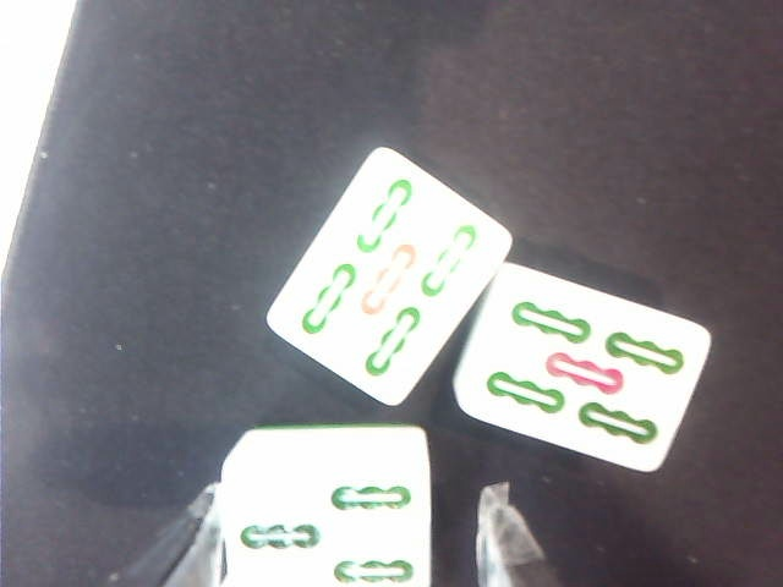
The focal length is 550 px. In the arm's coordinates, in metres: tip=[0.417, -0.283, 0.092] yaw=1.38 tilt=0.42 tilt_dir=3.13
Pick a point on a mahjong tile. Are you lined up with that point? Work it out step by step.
Mahjong tile: at (330, 514)
Where the gripper would land: (369, 457)
Error right in the image ≈ -0.008 m
Error up in the image ≈ -0.012 m
Image right, in the arm's axes = (cos(yaw), sin(yaw)) = (cos(1.38), sin(1.38)) = (0.190, 0.982)
Image up, in the arm's axes = (-sin(yaw), cos(yaw)) = (-0.982, 0.190)
Move = error right * image right + error up * image up = -0.008 * (0.190, 0.982) + (-0.012) * (-0.982, 0.190) = (0.010, -0.010) m
Goal = tip + move = (0.417, -0.283) + (0.010, -0.010) = (0.427, -0.293) m
Distance to move = sqrt(0.010^2 + (-0.010)^2) = 0.014 m
Lined up (within 0.02 m)? 0.014 < 0.02, so yes
